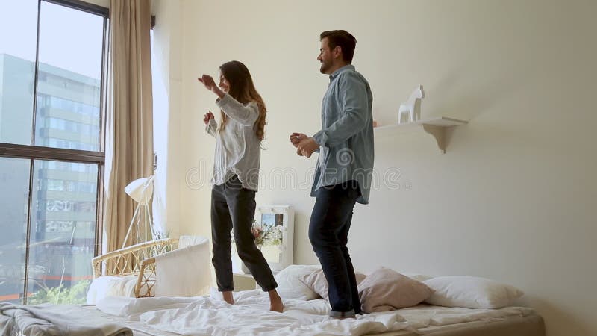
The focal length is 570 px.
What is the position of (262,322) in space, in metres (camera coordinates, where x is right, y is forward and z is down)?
(-0.13, 2.02, 0.55)

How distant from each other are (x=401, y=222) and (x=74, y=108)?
3.20 metres

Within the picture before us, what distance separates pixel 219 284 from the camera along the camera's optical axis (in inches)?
103

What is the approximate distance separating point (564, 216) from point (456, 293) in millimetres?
611

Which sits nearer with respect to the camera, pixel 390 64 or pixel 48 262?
pixel 390 64

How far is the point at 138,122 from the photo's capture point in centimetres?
514

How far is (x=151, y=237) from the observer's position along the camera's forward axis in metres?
5.12

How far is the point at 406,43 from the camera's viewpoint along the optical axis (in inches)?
133

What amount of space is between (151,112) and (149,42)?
0.66 m

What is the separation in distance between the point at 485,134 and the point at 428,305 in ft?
3.05

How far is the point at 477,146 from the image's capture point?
2.98 meters

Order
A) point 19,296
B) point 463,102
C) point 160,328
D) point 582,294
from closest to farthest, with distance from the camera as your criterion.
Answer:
1. point 160,328
2. point 582,294
3. point 463,102
4. point 19,296

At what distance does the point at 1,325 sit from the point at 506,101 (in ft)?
7.95

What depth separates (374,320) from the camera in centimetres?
194

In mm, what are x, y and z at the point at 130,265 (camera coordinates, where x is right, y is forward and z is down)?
(-1433, 4844, 829)

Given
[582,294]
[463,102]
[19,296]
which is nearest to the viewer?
[582,294]

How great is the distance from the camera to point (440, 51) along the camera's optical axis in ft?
10.4

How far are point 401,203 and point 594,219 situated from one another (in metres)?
1.09

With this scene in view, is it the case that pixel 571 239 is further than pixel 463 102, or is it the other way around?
pixel 463 102

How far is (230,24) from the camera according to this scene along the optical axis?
486 centimetres

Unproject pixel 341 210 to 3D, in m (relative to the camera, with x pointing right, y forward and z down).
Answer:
(0.17, 2.24, 0.17)

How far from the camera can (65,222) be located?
489 centimetres

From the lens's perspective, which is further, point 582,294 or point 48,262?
point 48,262
